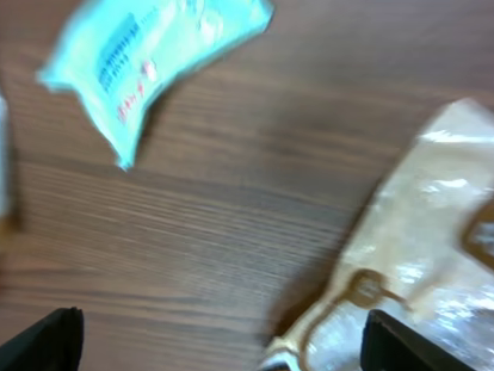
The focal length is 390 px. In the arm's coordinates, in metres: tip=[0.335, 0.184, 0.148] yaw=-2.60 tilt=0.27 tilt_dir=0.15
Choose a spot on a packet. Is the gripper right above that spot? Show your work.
Packet: at (474, 251)
Going straight down, the gripper lands at: (283, 168)
Offset right in the image: about 0.103 m
Offset up in the image: about -0.029 m
Image right, in the arm's axes = (cos(yaw), sin(yaw)) = (cos(-2.60), sin(-2.60)) = (-0.857, -0.516)
Image up, in the arm's axes = (-sin(yaw), cos(yaw)) = (0.516, -0.857)
Move = offset right * image right + offset up * image up = 0.103 * (-0.857, -0.516) + (-0.029) * (0.516, -0.857) = (-0.103, -0.028) m
New position = tip + move = (0.335, 0.184) + (-0.103, -0.028) = (0.232, 0.156) m
Length of the move = sqrt((-0.103)^2 + (-0.028)^2) = 0.107 m
Lined up (within 0.02 m)? 0.107 >= 0.02, so no
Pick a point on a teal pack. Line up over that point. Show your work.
Teal pack: at (155, 24)
Going straight down, the gripper lands at: (283, 168)
Offset right in the image: about -0.068 m
Offset up in the image: about 0.081 m
Image right, in the arm's axes = (cos(yaw), sin(yaw)) = (cos(-2.60), sin(-2.60)) = (-0.857, -0.516)
Image up, in the arm's axes = (-sin(yaw), cos(yaw)) = (0.516, -0.857)
Move = offset right * image right + offset up * image up = -0.068 * (-0.857, -0.516) + 0.081 * (0.516, -0.857) = (0.100, -0.034) m
New position = tip + move = (0.335, 0.184) + (0.100, -0.034) = (0.435, 0.150) m
Length of the move = sqrt(0.100^2 + (-0.034)^2) = 0.106 m
Lined up already (within 0.02 m)? 0.106 >= 0.02, so no
